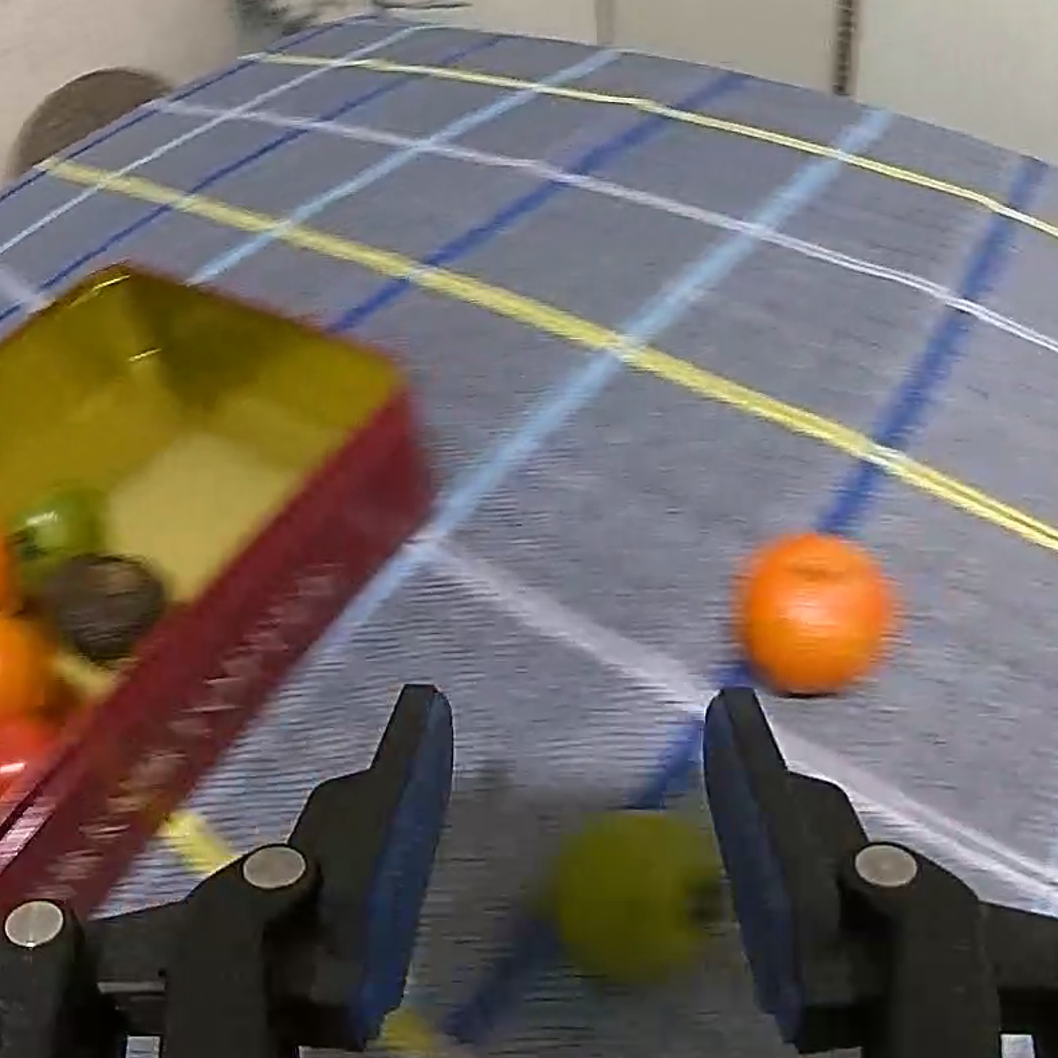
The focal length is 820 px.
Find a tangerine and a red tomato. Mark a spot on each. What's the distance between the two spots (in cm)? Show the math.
Tangerine: pixel (815, 604), depth ≈ 18.9 cm
Red tomato: pixel (18, 742), depth ≈ 17.4 cm
Offset across the image ≈ 20.7 cm
Depth offset = 18.9 - 17.4 = 1.5 cm
Total distance = √(offset across the image² + depth offset²) = √(20.7² + 1.5²) = 20.8 cm
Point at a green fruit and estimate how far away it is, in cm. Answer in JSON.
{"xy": [636, 888], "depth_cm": 14.6}
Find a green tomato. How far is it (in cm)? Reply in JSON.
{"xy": [62, 524], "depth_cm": 21.6}
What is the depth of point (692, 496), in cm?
25.2
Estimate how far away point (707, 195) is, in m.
0.382
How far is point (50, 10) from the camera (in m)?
1.211
